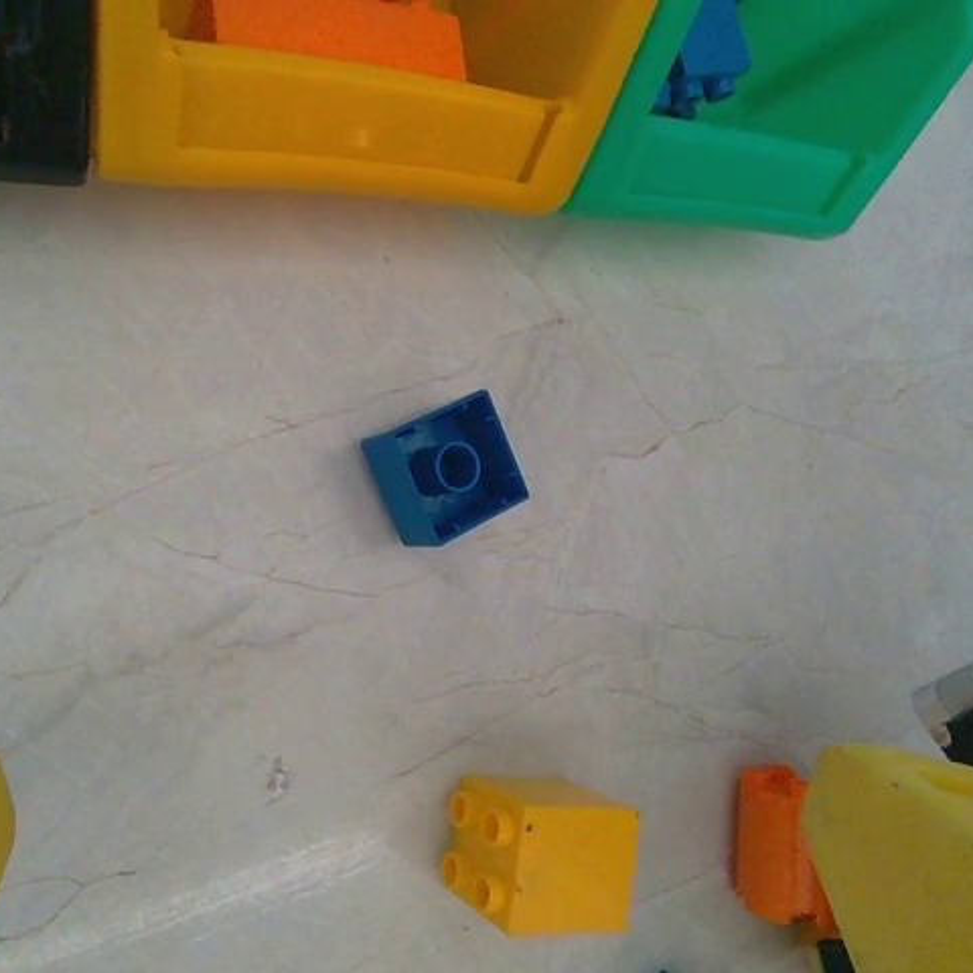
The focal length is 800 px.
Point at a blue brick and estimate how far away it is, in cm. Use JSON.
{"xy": [444, 471], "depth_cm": 21.3}
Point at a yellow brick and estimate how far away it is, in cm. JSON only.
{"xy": [540, 860], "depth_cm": 19.8}
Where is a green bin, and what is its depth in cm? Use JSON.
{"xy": [787, 157], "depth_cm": 23.7}
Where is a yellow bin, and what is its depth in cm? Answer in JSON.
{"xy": [193, 112], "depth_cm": 16.0}
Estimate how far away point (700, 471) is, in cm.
27.4
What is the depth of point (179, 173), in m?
0.167
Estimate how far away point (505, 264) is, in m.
0.244
